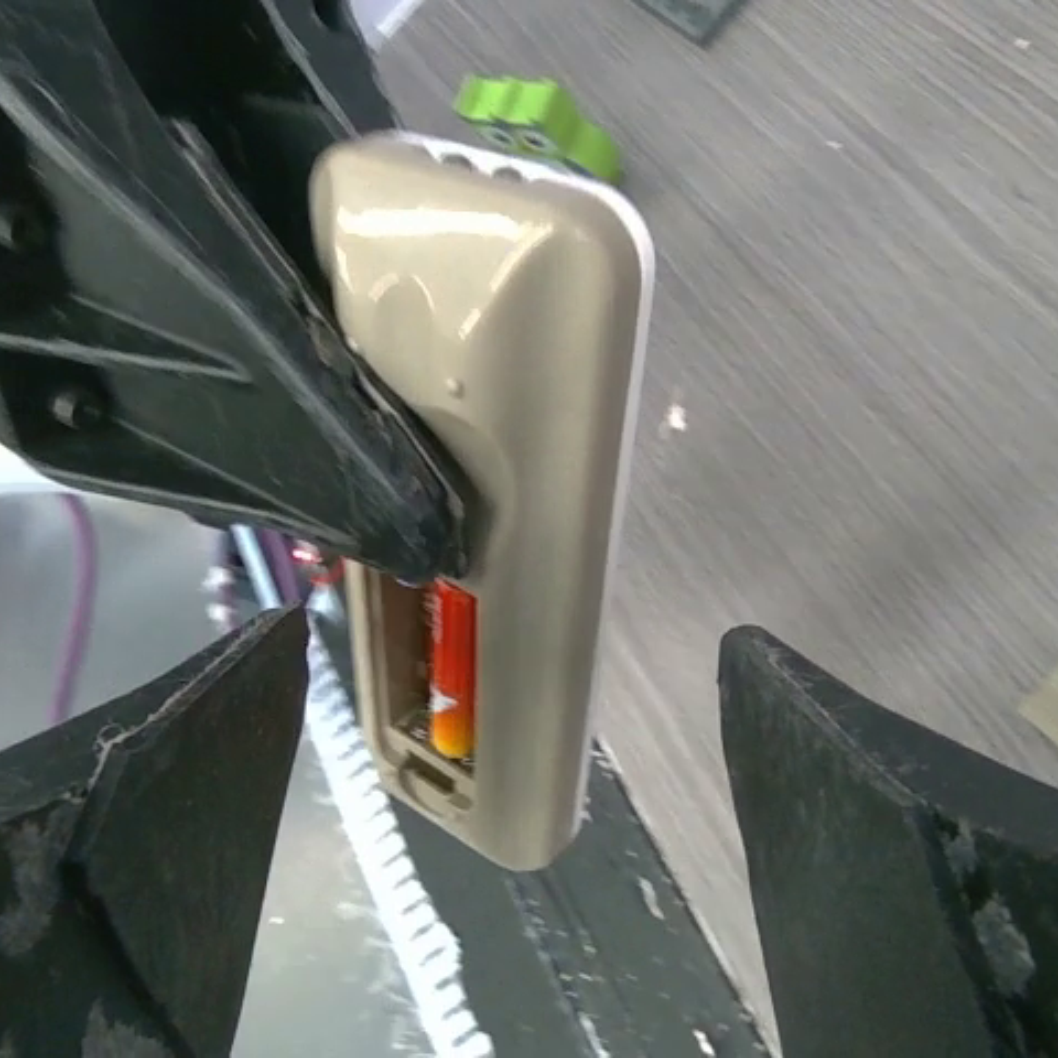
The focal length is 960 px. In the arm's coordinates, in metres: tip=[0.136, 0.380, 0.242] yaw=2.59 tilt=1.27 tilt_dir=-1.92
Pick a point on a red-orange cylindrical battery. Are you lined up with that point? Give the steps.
Red-orange cylindrical battery: at (455, 605)
Spot straight below the gripper: (508, 639)
Error right in the image ≈ -0.003 m
Error up in the image ≈ 0.004 m
Image right, in the arm's axes = (cos(yaw), sin(yaw)) = (cos(2.59), sin(2.59)) = (-0.852, 0.524)
Image up, in the arm's axes = (-sin(yaw), cos(yaw)) = (-0.524, -0.852)
Move = error right × image right + error up × image up = -0.003 × (-0.852, 0.524) + 0.004 × (-0.524, -0.852) = (0.000, -0.005) m
Target = tip + move = (0.136, 0.380) + (0.000, -0.005) = (0.136, 0.375) m
Distance to move = √(0.000² + (-0.005)²) = 0.005 m
Lined up (within 0.02 m)? 0.005 < 0.02, so yes
